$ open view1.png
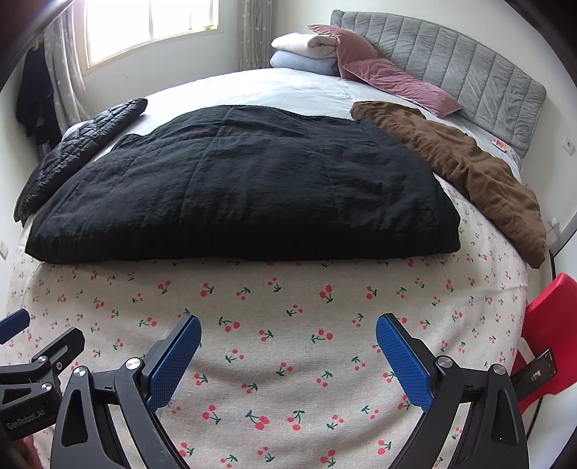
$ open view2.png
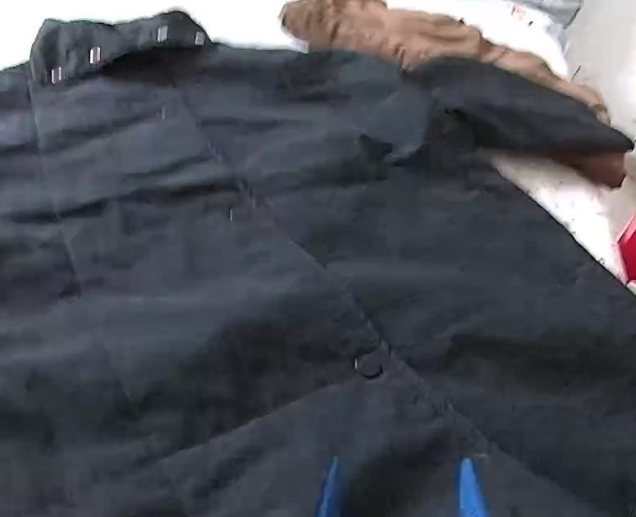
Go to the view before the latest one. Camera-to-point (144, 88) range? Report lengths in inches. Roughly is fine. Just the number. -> 52
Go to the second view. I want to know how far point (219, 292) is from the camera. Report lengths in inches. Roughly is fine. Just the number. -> 13
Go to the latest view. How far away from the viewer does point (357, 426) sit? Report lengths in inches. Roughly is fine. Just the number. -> 11
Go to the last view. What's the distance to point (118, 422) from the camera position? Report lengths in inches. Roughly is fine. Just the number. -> 9
